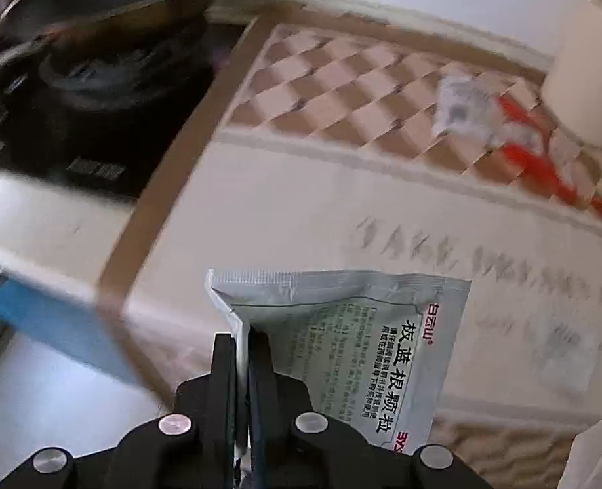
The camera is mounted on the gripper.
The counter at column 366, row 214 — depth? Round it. The counter at column 366, row 214 sits about 0.37 m away.
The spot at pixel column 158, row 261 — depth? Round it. The spot at pixel column 158, row 261 sits about 0.32 m away.
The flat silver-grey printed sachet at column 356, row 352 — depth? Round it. The flat silver-grey printed sachet at column 356, row 352 sits about 0.12 m away.
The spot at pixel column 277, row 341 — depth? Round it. The spot at pixel column 277, row 341 sits about 0.12 m away.
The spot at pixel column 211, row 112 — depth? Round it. The spot at pixel column 211, row 112 sits about 0.43 m away.
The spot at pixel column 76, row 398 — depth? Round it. The spot at pixel column 76, row 398 sits about 0.93 m away.
